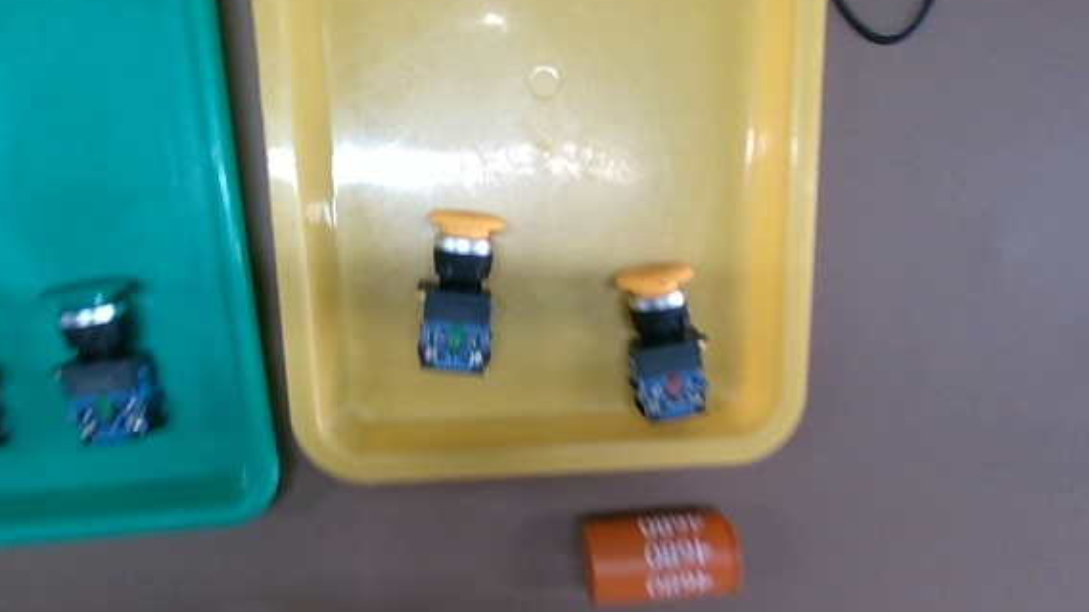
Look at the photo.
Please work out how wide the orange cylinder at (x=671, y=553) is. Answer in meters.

0.047 m

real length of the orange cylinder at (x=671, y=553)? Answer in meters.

0.083 m

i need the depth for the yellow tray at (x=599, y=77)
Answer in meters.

0.373 m

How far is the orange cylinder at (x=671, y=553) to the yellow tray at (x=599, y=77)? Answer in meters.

0.249 m

